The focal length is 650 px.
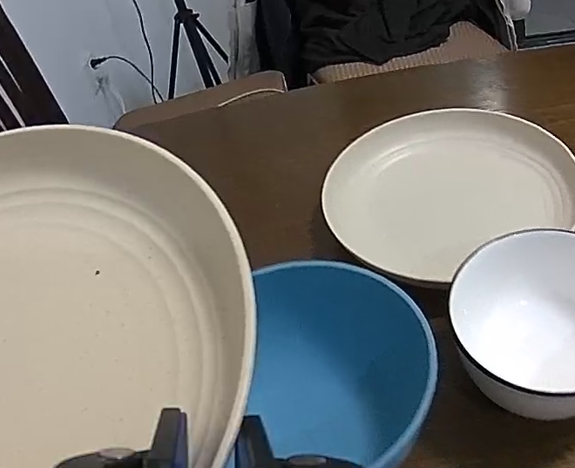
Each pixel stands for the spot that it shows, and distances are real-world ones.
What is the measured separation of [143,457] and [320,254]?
381mm

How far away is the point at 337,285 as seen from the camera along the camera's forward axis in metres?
0.36

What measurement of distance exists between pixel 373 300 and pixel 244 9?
1069 millimetres

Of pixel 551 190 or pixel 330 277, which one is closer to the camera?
pixel 330 277

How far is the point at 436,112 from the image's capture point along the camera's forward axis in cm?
53.0

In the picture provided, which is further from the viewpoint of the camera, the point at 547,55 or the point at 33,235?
the point at 547,55

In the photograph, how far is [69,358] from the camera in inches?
6.96

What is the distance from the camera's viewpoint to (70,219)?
204mm

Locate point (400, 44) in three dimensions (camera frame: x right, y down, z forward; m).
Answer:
(0.221, -0.361, 1.195)

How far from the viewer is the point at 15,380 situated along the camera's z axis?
0.17 m

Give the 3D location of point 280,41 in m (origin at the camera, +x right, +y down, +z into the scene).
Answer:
(-0.007, -0.394, 1.289)

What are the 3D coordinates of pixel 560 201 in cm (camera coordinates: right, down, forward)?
(20.2, -2.6, 45.0)

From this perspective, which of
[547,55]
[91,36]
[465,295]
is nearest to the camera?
[465,295]

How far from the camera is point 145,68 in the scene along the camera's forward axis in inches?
69.02

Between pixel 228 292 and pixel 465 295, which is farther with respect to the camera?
pixel 465 295

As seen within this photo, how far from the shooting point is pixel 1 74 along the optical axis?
103.8cm

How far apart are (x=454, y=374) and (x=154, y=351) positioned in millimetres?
250

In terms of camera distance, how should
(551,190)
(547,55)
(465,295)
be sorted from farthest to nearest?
(547,55), (551,190), (465,295)

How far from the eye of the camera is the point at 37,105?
44.20 inches

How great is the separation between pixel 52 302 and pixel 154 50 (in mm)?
1654

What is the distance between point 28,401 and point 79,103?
1411 millimetres

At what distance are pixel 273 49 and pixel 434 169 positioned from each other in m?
0.88

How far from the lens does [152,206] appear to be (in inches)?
7.78
